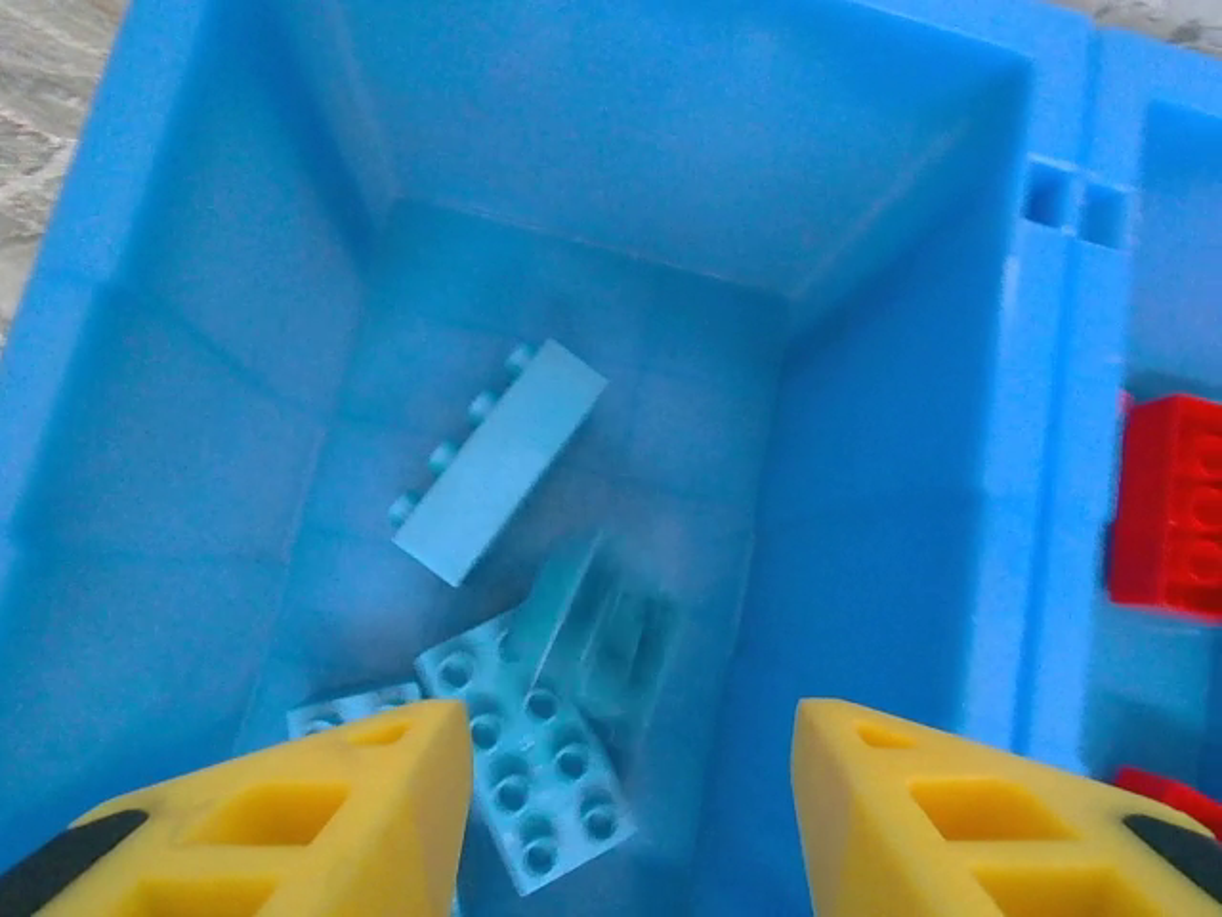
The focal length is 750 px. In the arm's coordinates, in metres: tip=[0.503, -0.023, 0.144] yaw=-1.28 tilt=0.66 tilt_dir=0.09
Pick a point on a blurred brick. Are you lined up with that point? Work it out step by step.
Blurred brick: pixel (602, 640)
Going straight down, the gripper lands at: (567, 672)
Gap right in the image ~ 0.010 m
Gap up in the image ~ 0.009 m
Image right, in the arm's axes = (cos(yaw), sin(yaw)) = (cos(-1.28), sin(-1.28)) = (0.287, -0.958)
Image up, in the arm's axes = (-sin(yaw), cos(yaw)) = (0.958, 0.287)
Move = gap right * image right + gap up * image up = 0.010 * (0.287, -0.958) + 0.009 * (0.958, 0.287) = (0.011, -0.007) m
Goal = tip + move = (0.503, -0.023) + (0.011, -0.007) = (0.514, -0.030) m
Length of the move = sqrt(0.011**2 + (-0.007)**2) = 0.013 m
Lined up (within 0.02 m)? 0.013 < 0.02, so yes
